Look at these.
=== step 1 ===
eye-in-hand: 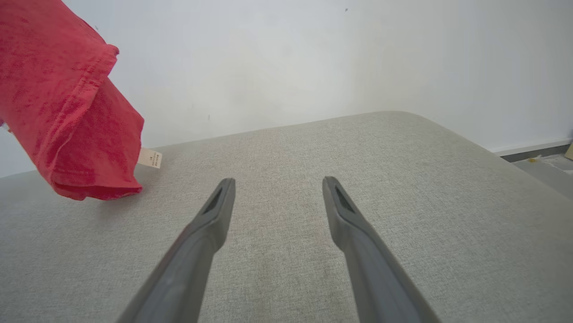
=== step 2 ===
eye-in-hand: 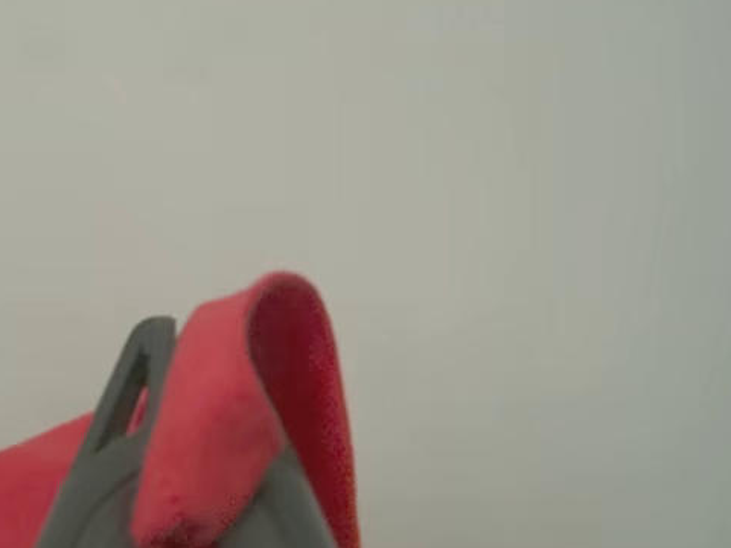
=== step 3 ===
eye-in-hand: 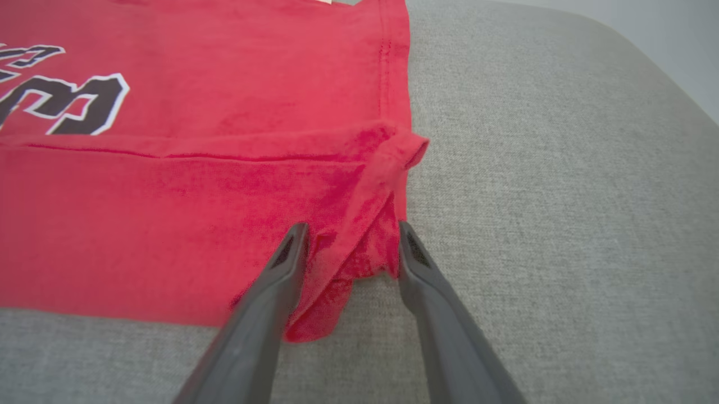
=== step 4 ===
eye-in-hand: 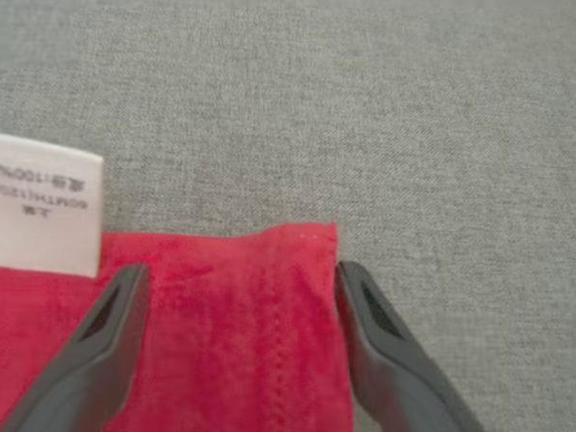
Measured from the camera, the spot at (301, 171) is 12.5 cm away.
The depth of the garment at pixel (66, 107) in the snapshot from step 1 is 18.9 cm.
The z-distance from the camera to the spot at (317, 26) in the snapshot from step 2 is 37.0 cm.
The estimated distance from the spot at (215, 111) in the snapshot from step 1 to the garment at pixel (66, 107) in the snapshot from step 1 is 41.7 cm.
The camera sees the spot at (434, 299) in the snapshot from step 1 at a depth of 15.6 cm.
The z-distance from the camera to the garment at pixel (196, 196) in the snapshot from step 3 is 11.5 cm.
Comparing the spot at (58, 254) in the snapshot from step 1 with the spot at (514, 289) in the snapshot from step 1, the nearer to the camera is the spot at (514, 289) in the snapshot from step 1.
